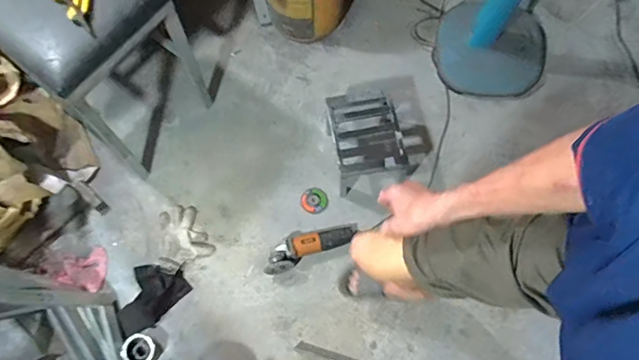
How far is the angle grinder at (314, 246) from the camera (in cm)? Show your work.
Opposite edges: (265, 267), (357, 226)
True size ≈ 30.2 cm
Size in pixels = √((357 - 265)² + (267 - 226)²) = 101 px
Focal length ≈ 450 px
Depth = focal length × true size / size in pixels = 450 × 30.2 / 101 = 134.6 cm
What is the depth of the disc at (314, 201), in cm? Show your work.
Opposite edges: (300, 201), (328, 201)
True size ≈ 8.9 cm
Size in pixels = 328 - 300 = 28 px
Depth = focal length × true size / size in pixels = 450 × 8.9 / 28 = 143.0 cm
